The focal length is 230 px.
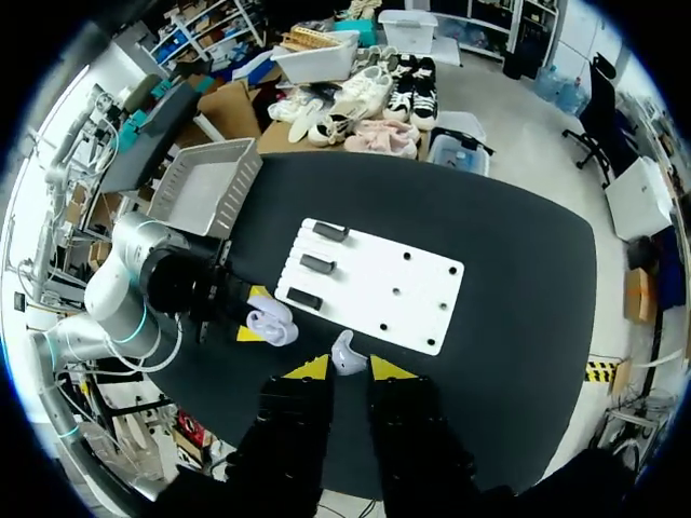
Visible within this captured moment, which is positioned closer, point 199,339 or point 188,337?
point 199,339

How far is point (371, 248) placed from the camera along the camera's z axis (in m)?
0.382

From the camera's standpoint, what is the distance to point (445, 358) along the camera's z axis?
12.96 inches

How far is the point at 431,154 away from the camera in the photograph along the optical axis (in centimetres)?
102.9

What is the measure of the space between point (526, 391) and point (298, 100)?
1.226m

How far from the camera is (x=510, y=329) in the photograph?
12.43 inches

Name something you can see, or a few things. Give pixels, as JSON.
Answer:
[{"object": "small white earbud", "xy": [346, 352]}]

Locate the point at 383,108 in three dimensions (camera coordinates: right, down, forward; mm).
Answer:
(134, -650, 735)

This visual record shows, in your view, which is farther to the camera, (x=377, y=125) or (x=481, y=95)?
(x=481, y=95)

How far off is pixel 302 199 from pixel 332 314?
0.781ft

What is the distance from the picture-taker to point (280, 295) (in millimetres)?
397

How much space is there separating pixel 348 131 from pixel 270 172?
420mm

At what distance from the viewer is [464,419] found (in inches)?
11.73

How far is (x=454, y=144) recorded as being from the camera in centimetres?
100.4

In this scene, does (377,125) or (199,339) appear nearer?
(199,339)

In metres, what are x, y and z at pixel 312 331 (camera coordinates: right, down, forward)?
(-0.065, 0.105, 0.378)

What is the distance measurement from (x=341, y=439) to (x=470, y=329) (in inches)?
11.73

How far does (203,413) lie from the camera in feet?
1.245
